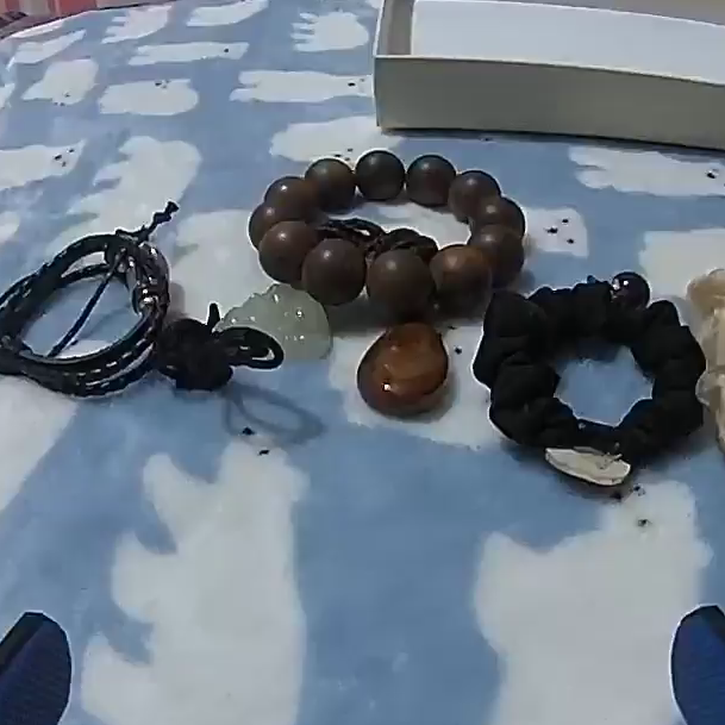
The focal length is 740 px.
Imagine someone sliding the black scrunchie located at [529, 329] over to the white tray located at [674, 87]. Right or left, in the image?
right
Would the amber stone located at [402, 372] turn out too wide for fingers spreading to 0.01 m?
yep
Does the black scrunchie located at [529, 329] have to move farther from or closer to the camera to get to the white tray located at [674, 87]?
farther
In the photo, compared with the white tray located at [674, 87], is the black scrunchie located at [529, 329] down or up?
down
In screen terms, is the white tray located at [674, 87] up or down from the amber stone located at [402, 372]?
up
